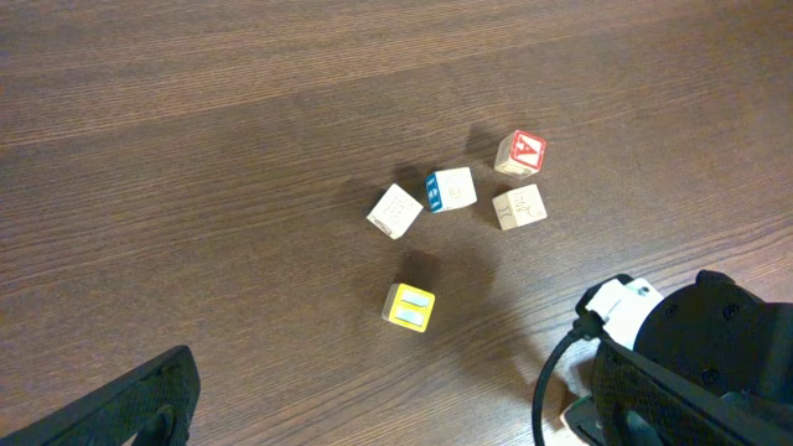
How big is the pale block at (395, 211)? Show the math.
Physical span ≈ 3.5 cm
Edge pixels: (381, 230), (409, 195)
Span in pixels = sqrt((409 - 381)^2 + (230 - 195)^2) = 45 px
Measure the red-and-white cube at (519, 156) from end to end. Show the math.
Physical span ≈ 4.0 cm
Edge pixels: (513, 176), (527, 133)
Span in pixels = sqrt((527 - 513)^2 + (176 - 133)^2) = 45 px
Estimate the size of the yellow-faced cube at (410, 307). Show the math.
Physical span ≈ 3.5 cm
Edge pixels: (386, 299), (430, 314)
Span in pixels = sqrt((430 - 386)^2 + (314 - 299)^2) = 46 px
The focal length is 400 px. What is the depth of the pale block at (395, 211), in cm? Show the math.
Depth = focal length * physical span / span in pixels = 400 * 3.5 / 45 = 31.1 cm
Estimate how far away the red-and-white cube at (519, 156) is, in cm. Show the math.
Depth = focal length * physical span / span in pixels = 400 * 4.0 / 45 = 35.6 cm
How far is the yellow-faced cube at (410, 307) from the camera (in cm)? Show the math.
Depth = focal length * physical span / span in pixels = 400 * 3.5 / 46 = 30.4 cm
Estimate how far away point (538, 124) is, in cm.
39.6
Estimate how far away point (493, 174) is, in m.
0.375
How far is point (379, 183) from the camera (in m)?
0.350
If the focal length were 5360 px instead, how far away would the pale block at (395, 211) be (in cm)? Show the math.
Depth = focal length * physical span / span in pixels = 5360 * 3.5 / 45 = 416.9 cm
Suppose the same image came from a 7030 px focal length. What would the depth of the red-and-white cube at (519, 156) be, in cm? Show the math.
Depth = focal length * physical span / span in pixels = 7030 * 4.0 / 45 = 624.9 cm
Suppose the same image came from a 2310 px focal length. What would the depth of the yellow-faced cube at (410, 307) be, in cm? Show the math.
Depth = focal length * physical span / span in pixels = 2310 * 3.5 / 46 = 175.8 cm
